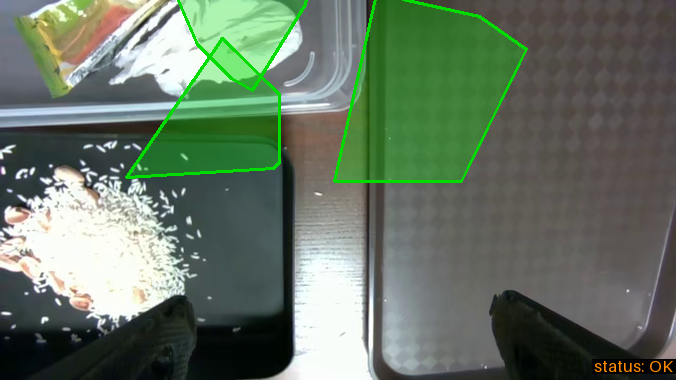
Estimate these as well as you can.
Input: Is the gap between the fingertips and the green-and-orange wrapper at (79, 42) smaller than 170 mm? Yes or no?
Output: no
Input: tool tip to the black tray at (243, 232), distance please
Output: Around 192 mm, I'd say.
